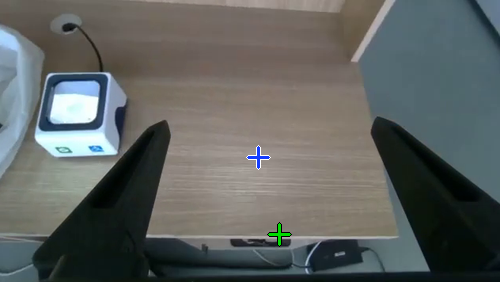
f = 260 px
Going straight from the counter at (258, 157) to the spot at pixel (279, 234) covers 123 mm.
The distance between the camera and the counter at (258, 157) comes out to 424 mm.
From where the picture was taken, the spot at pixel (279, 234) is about 372 mm away.
